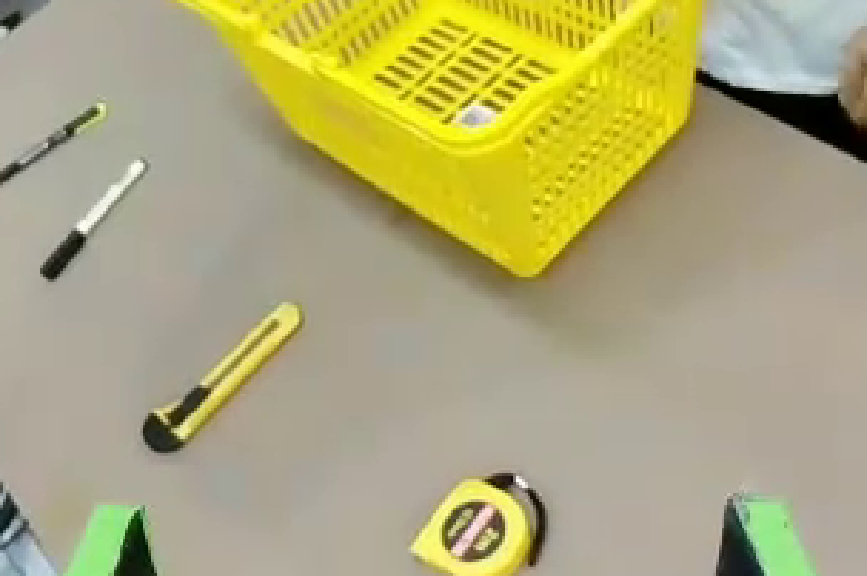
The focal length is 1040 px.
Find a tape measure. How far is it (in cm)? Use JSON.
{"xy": [489, 528], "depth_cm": 58.8}
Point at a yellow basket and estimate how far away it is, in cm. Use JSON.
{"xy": [463, 7], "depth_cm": 90.8}
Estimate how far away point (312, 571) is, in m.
0.620
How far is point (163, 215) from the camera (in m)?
0.859
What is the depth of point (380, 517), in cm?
63.3
